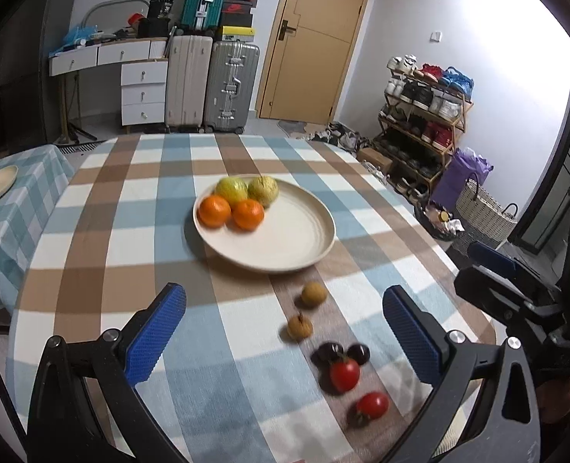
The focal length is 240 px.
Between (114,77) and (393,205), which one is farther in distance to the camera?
(114,77)

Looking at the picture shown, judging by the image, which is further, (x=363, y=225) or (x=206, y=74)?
(x=206, y=74)

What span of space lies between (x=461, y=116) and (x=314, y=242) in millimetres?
1675

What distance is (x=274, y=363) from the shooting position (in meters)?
0.214

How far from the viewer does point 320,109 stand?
257.2 centimetres

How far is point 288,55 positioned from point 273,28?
0.351 m

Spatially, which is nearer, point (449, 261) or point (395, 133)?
point (449, 261)

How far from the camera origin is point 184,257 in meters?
0.284

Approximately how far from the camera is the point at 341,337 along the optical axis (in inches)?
9.95

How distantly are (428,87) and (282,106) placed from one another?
160.4 centimetres

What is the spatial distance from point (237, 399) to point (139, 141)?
591 millimetres

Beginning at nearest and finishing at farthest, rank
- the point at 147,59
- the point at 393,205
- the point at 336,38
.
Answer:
the point at 393,205 < the point at 147,59 < the point at 336,38

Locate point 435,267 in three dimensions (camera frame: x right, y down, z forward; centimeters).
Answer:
(28.8, 7.4, 38.6)

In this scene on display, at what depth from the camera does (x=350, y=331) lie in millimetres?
262

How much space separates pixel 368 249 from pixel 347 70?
279.4 centimetres

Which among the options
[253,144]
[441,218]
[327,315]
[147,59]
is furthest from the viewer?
[147,59]

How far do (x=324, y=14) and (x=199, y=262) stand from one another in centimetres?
276.3

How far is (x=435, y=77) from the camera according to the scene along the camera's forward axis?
1.177m

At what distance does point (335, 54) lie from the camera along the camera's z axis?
208.7 centimetres

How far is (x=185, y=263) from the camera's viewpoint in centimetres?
27.7

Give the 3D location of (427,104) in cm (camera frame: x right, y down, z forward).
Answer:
(103.6, -89.8, 129.8)

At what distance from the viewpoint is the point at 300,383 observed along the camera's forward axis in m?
0.202

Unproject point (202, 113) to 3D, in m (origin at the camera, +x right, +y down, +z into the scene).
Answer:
(-0.659, -0.933, 1.639)
